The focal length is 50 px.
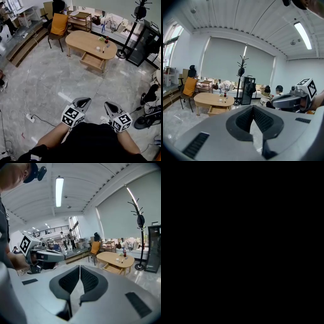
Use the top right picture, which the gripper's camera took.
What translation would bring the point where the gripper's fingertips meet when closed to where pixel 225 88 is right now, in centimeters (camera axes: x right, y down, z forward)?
(-75.9, 26.4, 178.5)

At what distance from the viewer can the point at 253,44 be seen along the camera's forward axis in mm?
1874

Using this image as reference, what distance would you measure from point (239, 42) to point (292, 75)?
335.7 centimetres

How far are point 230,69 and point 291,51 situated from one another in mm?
3253

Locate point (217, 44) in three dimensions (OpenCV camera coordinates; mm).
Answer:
(-1204, -1556, 1749)

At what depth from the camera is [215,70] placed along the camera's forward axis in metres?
1.92

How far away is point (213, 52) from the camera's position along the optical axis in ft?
5.84

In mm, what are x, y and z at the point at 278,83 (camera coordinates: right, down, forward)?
(2053, 177, 2332)

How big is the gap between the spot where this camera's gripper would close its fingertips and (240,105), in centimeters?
181.8

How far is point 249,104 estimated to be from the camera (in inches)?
69.28

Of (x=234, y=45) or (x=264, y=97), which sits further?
(x=264, y=97)

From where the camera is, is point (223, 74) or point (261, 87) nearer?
point (223, 74)

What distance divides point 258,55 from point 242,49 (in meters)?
0.81

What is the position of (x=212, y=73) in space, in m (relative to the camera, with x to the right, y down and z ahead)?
(-1.333, -0.299, 1.912)

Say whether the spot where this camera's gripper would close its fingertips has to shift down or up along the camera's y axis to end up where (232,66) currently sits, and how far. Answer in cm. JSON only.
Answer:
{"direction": "up", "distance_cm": 66.7}

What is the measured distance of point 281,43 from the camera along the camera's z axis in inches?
54.75

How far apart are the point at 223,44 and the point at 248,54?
1.24 m

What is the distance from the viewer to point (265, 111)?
0.07 metres

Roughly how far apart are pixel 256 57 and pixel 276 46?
4.122 ft

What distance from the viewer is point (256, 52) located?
6.796 feet

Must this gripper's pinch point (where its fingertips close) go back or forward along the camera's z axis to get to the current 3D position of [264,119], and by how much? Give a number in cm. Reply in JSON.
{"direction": "back", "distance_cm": 4.5}

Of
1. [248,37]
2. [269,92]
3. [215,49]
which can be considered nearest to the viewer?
[248,37]

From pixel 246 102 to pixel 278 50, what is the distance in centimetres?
309.7

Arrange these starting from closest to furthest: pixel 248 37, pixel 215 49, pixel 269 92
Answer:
pixel 248 37 → pixel 215 49 → pixel 269 92

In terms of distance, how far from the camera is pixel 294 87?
0.13 m

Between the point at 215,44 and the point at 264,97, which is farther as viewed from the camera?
the point at 264,97

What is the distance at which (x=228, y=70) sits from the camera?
2013 millimetres
